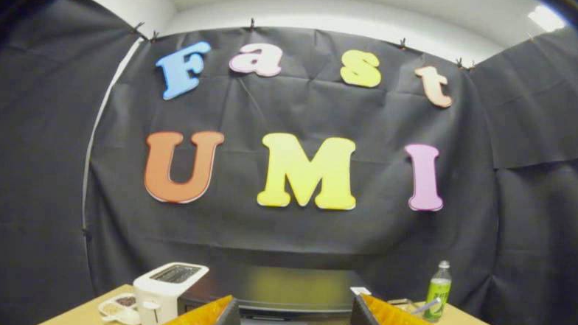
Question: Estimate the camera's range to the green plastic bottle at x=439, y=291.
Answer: 42.9 centimeters

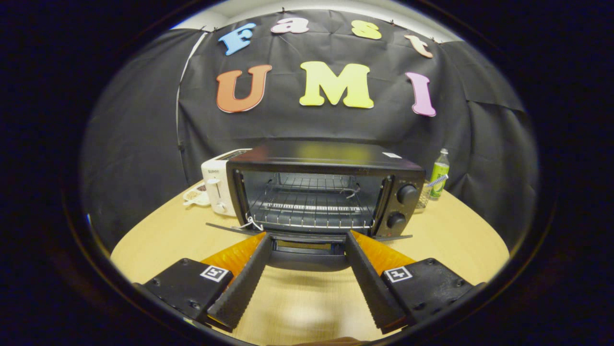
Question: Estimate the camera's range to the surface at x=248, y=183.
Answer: 26.2 centimeters

